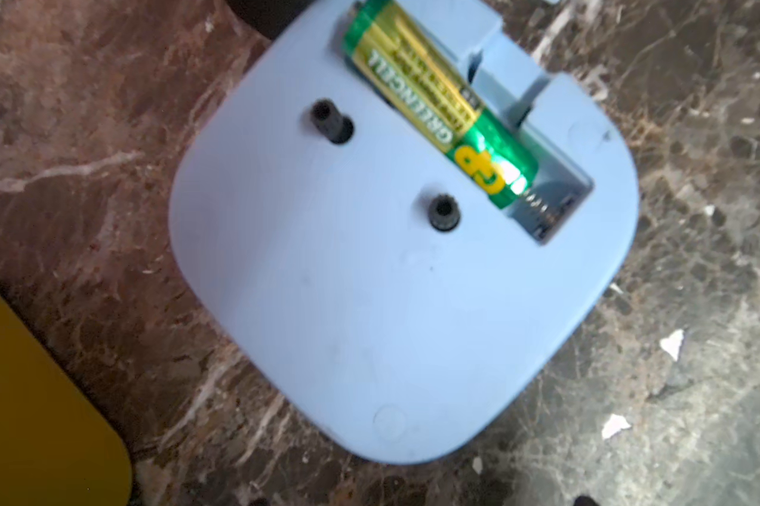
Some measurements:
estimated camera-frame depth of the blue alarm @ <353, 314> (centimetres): 8.3
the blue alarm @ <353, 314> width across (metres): 0.086
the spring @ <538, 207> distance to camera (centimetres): 8.4
